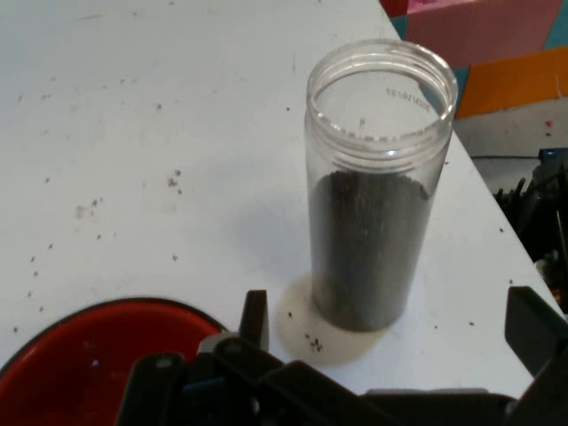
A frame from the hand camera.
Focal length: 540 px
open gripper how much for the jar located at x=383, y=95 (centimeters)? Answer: Something like 6 cm.
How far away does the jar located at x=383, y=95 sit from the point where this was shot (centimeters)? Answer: Roughly 24 cm.
